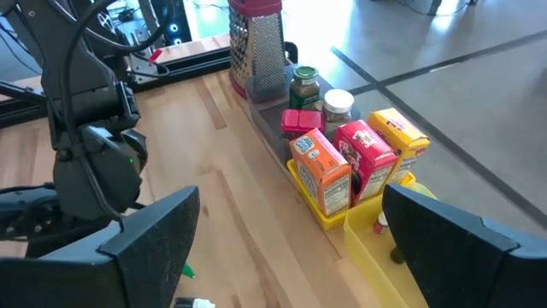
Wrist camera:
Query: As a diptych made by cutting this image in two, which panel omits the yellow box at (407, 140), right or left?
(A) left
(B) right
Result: (A) left
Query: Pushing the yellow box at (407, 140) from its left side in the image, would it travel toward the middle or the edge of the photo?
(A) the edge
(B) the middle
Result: (A) the edge
